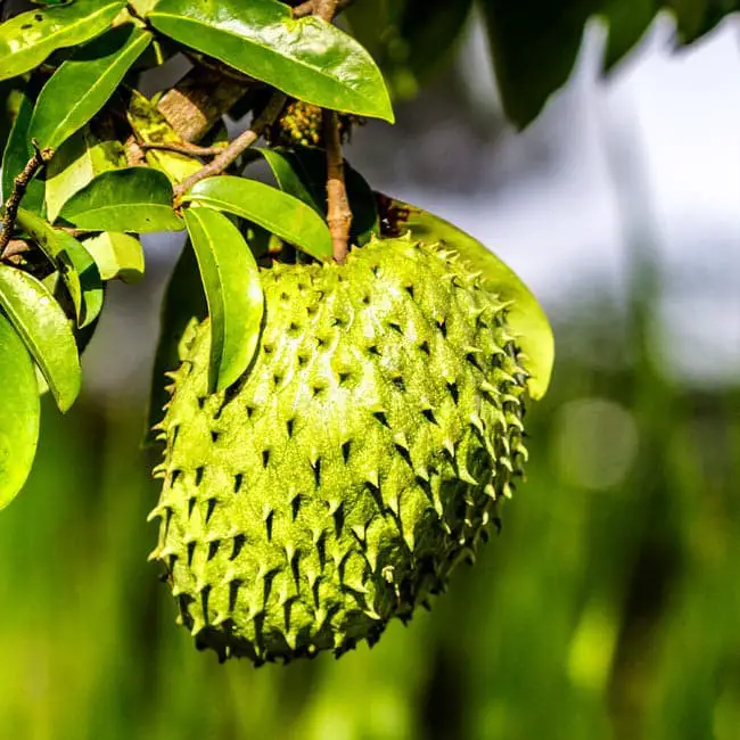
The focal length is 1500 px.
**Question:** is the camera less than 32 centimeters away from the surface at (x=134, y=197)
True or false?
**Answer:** false

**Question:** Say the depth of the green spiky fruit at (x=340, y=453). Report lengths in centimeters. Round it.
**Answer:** 58

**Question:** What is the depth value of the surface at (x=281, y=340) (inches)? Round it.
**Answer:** 23

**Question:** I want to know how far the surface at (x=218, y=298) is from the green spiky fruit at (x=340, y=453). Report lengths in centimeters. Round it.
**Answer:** 8

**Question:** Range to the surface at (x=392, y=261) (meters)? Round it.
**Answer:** 0.61

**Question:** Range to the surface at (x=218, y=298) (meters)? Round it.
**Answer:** 0.55

